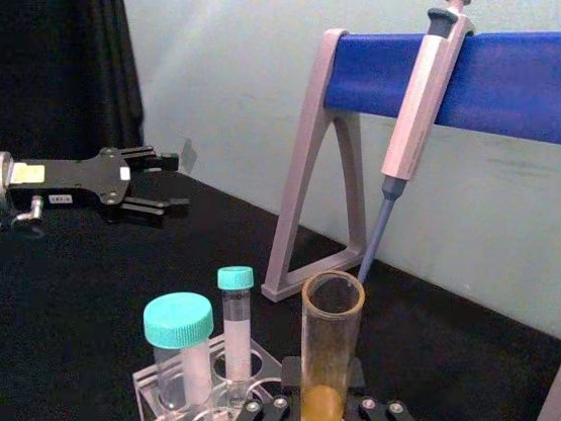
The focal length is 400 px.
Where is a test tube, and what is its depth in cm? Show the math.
Location: (235, 278)
Edges: (235, 266), (235, 406)
Apparent span = 406 − 266 = 140 px
Real span ≈ 8.4 cm
Distance from the camera = focal length × real span / apparent span = 400 × 8.4 / 140 = 24.0 cm
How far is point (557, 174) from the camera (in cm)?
36.4
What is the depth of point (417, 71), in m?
0.279
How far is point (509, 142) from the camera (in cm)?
38.5
